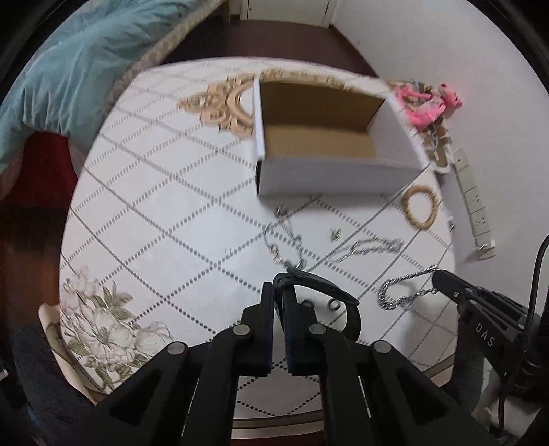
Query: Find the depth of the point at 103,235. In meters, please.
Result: The point at 103,235 sits about 0.188 m away.
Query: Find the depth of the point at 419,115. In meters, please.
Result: The point at 419,115 sits about 0.614 m away.
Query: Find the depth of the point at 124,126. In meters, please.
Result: The point at 124,126 sits about 0.233 m away.
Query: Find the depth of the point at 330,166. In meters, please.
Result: The point at 330,166 sits about 0.184 m away.
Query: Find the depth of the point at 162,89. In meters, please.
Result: The point at 162,89 sits about 0.264 m away.
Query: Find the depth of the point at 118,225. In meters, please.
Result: The point at 118,225 sits about 0.194 m away.
